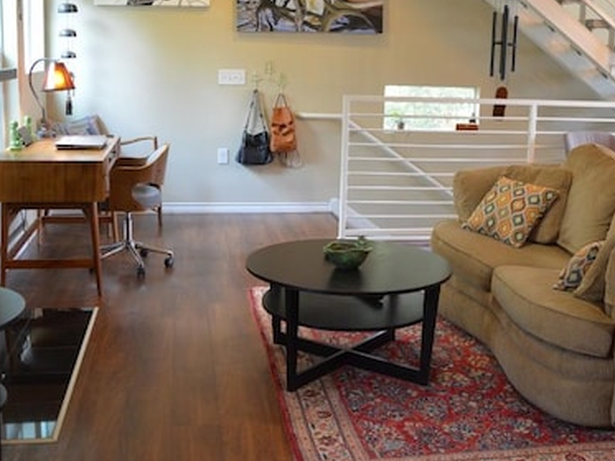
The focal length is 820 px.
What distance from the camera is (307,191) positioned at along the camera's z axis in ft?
23.7

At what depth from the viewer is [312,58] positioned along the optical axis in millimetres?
6951

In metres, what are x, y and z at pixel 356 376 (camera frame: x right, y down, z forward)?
(0.22, 0.63, 3.59)

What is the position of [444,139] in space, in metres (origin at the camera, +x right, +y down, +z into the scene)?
(1.23, -0.82, 7.32)

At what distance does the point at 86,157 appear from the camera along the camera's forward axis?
15.1 ft

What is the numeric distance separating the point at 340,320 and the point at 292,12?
13.3ft

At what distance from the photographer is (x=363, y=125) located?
7154 millimetres

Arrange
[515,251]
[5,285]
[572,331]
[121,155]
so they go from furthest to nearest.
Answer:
[121,155] > [5,285] > [515,251] > [572,331]

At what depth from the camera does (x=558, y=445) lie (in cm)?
300

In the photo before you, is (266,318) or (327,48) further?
(327,48)

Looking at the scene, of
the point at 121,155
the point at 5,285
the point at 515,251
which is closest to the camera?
the point at 515,251

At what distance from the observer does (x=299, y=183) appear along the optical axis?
720 centimetres

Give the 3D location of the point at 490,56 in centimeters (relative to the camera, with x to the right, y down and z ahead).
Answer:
(162, -154, 716)

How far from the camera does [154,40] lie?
22.3 ft

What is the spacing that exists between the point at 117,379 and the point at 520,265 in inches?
71.8

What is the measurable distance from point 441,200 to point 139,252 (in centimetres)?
299

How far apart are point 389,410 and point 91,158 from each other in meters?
2.26

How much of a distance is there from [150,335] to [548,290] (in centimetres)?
195

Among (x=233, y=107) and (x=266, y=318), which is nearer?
(x=266, y=318)

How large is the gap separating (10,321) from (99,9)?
4.77 m

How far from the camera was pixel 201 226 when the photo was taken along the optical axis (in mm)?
6588

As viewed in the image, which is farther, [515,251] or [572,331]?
[515,251]

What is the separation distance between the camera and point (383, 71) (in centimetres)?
706
